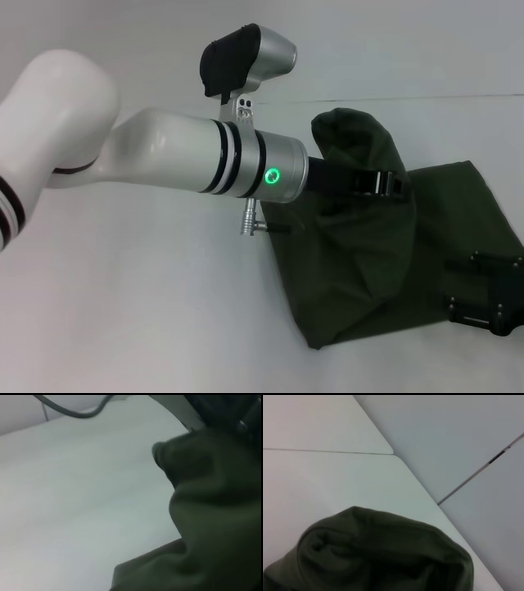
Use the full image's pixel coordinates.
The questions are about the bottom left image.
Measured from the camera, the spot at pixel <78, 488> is 60.0 cm away.
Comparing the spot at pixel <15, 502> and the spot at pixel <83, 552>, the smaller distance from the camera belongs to the spot at pixel <83, 552>.
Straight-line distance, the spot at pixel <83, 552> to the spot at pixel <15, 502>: 17.7 cm.
